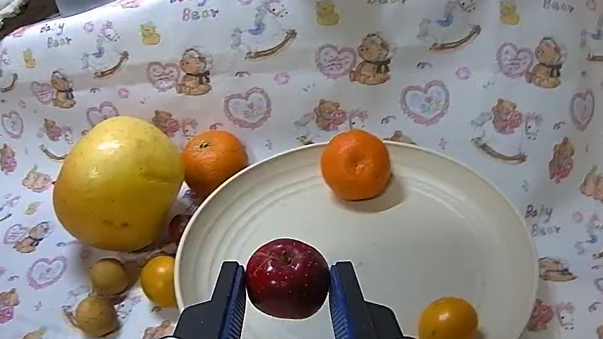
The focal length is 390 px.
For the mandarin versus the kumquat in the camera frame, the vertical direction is up.
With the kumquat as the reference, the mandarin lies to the left in the picture.
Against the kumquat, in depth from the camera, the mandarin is farther.
